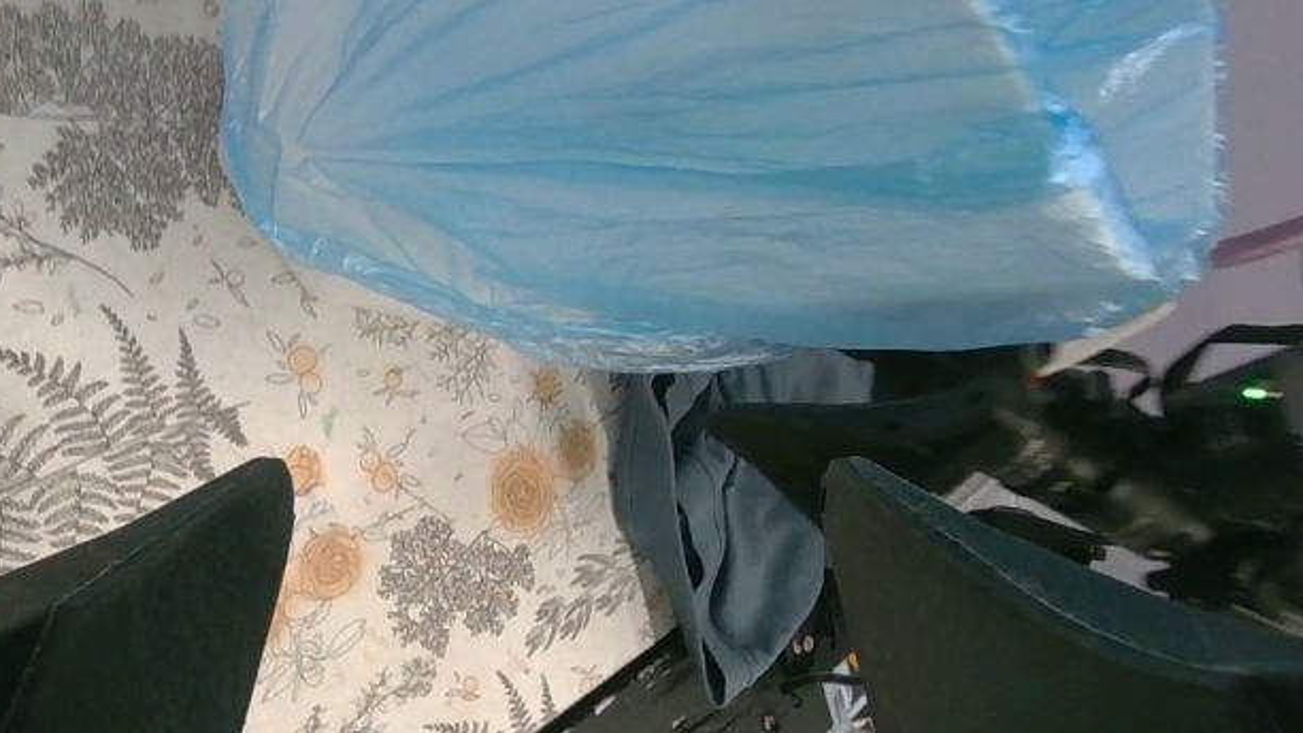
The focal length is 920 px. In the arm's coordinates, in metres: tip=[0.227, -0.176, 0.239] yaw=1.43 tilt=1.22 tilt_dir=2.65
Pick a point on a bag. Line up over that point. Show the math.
Bag: pixel (718, 96)
Spot straight below the gripper: (104, 502)
Offset right in the image ~ 0.027 m
Offset up in the image ~ 0.069 m
Image right, in the arm's axes = (cos(yaw), sin(yaw)) = (cos(1.43), sin(1.43)) = (0.140, 0.990)
Image up, in the arm's axes = (-sin(yaw), cos(yaw)) = (-0.990, 0.140)
Move = offset right * image right + offset up * image up = 0.027 * (0.140, 0.990) + 0.069 * (-0.990, 0.140) = (-0.065, 0.036) m
Target = tip + move = (0.227, -0.176) + (-0.065, 0.036) = (0.162, -0.140) m
Distance to move = sqrt((-0.065)**2 + 0.036**2) = 0.074 m
Lined up to begin with (within 0.02 m)? 0.074 >= 0.02, so no
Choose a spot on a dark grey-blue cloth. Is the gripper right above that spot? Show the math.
Dark grey-blue cloth: pixel (724, 538)
Spot straight below the gripper: (104, 502)
Offset right in the image ~ 0.317 m
Offset up in the image ~ -0.010 m
Image right, in the arm's axes = (cos(yaw), sin(yaw)) = (cos(1.43), sin(1.43)) = (0.140, 0.990)
Image up, in the arm's axes = (-sin(yaw), cos(yaw)) = (-0.990, 0.140)
Move = offset right * image right + offset up * image up = 0.317 * (0.140, 0.990) + (-0.010) * (-0.990, 0.140) = (0.054, 0.312) m
Target = tip + move = (0.227, -0.176) + (0.054, 0.312) = (0.281, 0.136) m
Distance to move = sqrt(0.054**2 + 0.312**2) = 0.317 m
Lined up (within 0.02 m)? 0.317 >= 0.02, so no
